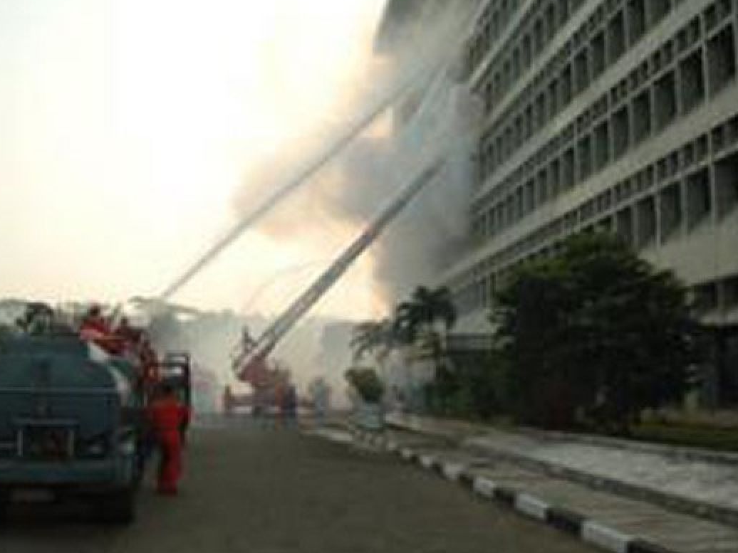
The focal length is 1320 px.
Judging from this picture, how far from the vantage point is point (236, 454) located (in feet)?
108

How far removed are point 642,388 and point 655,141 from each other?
621 inches

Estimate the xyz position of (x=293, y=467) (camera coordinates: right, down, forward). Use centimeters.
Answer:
(-157, 396, 2734)

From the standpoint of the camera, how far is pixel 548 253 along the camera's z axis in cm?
6037

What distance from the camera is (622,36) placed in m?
50.0

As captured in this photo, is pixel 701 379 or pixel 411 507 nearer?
pixel 411 507

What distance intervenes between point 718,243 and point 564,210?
19.4 meters

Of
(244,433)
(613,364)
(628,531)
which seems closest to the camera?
(628,531)

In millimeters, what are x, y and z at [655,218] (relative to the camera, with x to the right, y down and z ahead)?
(9834, -2003, 45437)

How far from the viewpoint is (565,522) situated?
52.0 feet

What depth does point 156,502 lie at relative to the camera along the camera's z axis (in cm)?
1919

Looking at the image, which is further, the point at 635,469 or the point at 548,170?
the point at 548,170

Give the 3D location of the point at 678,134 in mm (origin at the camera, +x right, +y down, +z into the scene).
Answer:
(9914, -4541, 42434)

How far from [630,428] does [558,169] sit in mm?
26700

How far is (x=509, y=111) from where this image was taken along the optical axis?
73227 mm

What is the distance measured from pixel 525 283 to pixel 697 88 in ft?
37.3

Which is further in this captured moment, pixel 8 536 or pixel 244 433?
pixel 244 433

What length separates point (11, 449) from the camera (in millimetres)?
15772

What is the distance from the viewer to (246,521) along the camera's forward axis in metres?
16.4

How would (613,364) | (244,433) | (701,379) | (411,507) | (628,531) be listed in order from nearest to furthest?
(628,531)
(411,507)
(613,364)
(701,379)
(244,433)

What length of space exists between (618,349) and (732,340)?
1165 centimetres

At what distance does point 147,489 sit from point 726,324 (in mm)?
23195

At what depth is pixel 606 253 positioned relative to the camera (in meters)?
33.4
